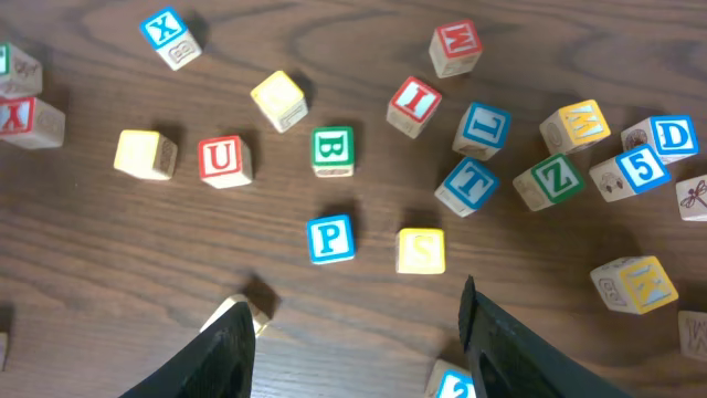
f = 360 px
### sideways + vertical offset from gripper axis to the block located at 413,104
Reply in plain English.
In gripper coordinates, pointing the fingers straight at the block located at 413,104 calls for a shift of 46 mm right and 23 mm up.

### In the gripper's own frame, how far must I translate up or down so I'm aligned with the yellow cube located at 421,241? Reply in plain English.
The up/down move of the end effector in its own frame that lines it up with the yellow cube located at 421,241 is 59 mm down.

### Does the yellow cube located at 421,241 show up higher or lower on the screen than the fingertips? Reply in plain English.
In the image, the yellow cube located at 421,241 appears higher than the fingertips.

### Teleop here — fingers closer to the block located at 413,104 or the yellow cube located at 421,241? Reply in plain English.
When the block located at 413,104 and the yellow cube located at 421,241 are compared by distance to the fingertips, the closer is the yellow cube.

